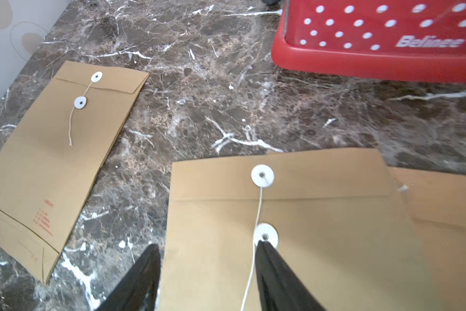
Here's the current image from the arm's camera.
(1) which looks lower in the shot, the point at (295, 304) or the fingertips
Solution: In the shot, the point at (295, 304) appears lower than the fingertips.
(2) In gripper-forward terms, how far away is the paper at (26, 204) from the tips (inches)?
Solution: 6.6 in in the pointing direction.
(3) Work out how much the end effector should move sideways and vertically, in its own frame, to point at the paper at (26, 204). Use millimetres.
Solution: It's 310 mm to the left and 125 mm down in the gripper's frame.
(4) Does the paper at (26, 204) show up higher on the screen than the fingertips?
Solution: Yes.
